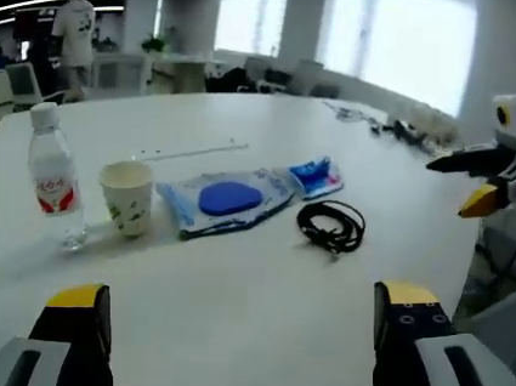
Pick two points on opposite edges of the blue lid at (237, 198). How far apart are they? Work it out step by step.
Real span ≈ 10.2 cm
Edge pixels: (199, 198), (262, 198)
Span in the image = 262 - 199 = 63 px
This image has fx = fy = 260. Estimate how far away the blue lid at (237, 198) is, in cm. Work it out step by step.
Depth = focal length · real span / span in the image = 260 · 10.2 / 63 = 42.1 cm
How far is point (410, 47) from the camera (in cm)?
177.0
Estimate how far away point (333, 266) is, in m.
0.31
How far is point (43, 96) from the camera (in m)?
1.66
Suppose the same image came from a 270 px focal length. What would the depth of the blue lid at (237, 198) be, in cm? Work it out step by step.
Depth = focal length · real span / span in the image = 270 · 10.2 / 63 = 43.7 cm
